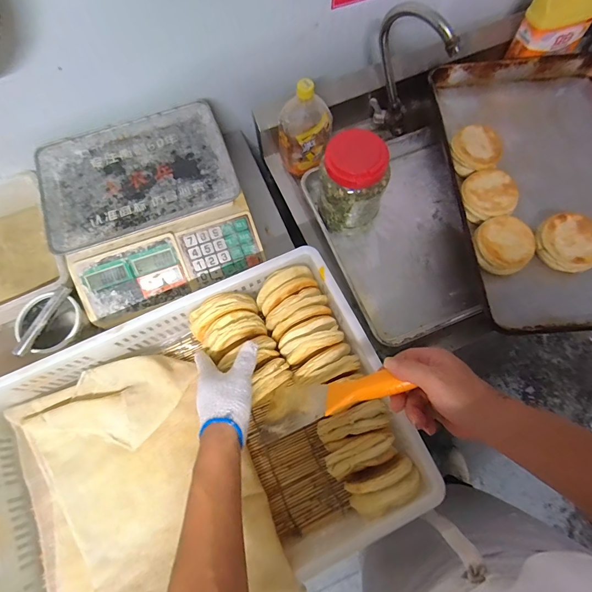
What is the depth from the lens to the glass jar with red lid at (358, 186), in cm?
65.1
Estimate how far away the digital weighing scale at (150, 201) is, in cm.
64.8
